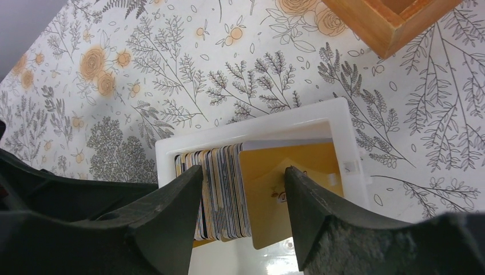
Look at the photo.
<question>Quick sanity check: is the orange-yellow card closer than 0.03 meters to the end effector tips? Return a boolean.</question>
<answer>true</answer>
<question>To center the gripper on the white plastic tray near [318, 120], go left or right?</question>
<answer>right</answer>
<question>How far away from the viewer does the white plastic tray sit? (in m)</question>
<answer>~0.125 meters</answer>
